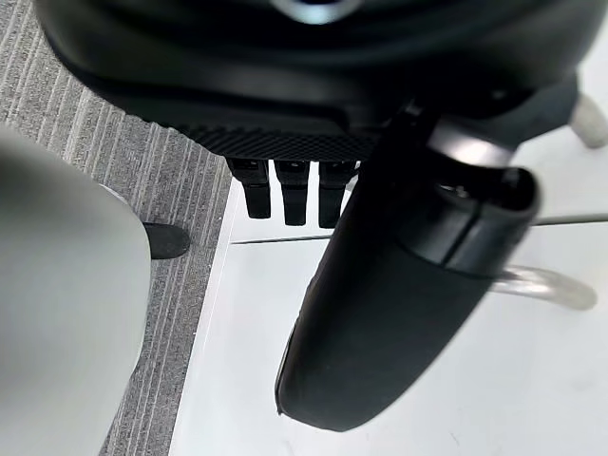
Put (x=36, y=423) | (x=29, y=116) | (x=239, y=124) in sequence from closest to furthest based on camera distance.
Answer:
1. (x=239, y=124)
2. (x=36, y=423)
3. (x=29, y=116)

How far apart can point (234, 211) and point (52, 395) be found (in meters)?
0.521

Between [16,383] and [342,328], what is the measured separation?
0.110 meters

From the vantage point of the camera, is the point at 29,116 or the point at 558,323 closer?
the point at 558,323

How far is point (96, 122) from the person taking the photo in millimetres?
516

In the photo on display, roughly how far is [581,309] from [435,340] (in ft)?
0.289

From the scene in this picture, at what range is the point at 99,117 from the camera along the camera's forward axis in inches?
20.38

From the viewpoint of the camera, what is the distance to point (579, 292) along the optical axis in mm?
108

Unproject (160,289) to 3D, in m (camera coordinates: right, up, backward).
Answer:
(-0.316, -0.092, -0.570)

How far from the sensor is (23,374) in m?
0.092

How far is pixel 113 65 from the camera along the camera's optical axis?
4.6cm

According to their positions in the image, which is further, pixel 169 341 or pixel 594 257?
pixel 169 341

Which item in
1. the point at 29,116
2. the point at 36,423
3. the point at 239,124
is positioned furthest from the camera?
the point at 29,116

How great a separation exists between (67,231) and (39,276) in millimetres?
23

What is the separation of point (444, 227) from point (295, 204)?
0.425ft

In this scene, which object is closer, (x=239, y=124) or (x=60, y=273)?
(x=239, y=124)

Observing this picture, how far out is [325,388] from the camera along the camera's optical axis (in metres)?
0.073

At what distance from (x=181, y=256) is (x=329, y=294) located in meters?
0.600

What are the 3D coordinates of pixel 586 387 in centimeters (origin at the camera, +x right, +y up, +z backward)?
(9.6, -5.1, -10.1)

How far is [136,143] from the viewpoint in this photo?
1.790ft

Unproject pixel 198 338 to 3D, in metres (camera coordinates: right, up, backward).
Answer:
(-0.250, -0.198, -0.594)

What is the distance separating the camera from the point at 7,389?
87 mm

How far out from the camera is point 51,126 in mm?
485
